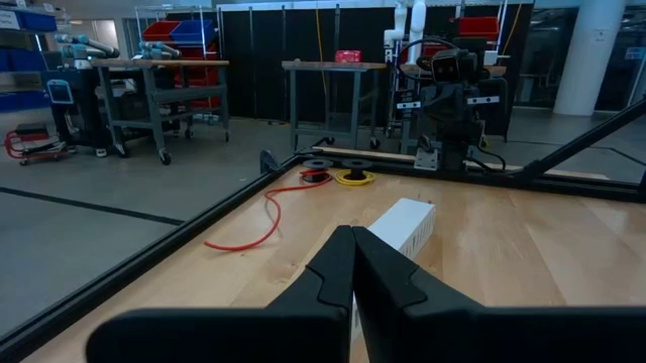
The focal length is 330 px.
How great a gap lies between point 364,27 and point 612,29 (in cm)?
314.9

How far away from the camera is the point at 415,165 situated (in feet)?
2.45

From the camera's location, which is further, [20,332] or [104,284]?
[104,284]

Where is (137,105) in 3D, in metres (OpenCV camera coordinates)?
(-1.940, -0.820, 3.355)

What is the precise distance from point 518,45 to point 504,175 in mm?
4071

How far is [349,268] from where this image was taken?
0.07 meters

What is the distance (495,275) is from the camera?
403mm

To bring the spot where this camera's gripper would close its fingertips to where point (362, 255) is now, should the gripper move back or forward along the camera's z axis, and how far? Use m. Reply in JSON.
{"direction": "back", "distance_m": 0.025}

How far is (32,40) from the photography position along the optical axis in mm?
4186

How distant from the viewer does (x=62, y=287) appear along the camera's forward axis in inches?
57.89

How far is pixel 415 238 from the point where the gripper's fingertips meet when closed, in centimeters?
32.1

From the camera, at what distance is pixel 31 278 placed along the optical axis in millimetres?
1526

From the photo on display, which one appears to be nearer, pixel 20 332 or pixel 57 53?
pixel 20 332

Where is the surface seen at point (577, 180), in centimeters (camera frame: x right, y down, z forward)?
(52.1, -0.7, 66.8)

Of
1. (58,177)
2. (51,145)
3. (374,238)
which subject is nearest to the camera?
(374,238)

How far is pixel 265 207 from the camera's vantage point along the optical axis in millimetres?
583

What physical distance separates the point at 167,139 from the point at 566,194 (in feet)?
13.75

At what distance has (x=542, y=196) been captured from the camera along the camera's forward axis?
0.65m

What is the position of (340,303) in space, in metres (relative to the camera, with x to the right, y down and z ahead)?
(0.003, 0.021, 0.059)

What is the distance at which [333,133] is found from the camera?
319.7 cm

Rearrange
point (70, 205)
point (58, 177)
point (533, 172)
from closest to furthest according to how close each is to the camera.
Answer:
point (533, 172) < point (70, 205) < point (58, 177)

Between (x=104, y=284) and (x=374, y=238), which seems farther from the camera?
(x=104, y=284)

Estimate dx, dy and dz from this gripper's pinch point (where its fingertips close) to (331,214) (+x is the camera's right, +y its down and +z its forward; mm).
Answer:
(0, 31, 449)

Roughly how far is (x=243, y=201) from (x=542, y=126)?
4855 millimetres

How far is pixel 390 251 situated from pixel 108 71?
3.82 metres

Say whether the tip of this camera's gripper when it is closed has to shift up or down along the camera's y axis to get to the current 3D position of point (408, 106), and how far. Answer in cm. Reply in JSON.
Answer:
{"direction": "up", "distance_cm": 16.1}

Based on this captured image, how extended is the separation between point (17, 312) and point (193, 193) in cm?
127.0
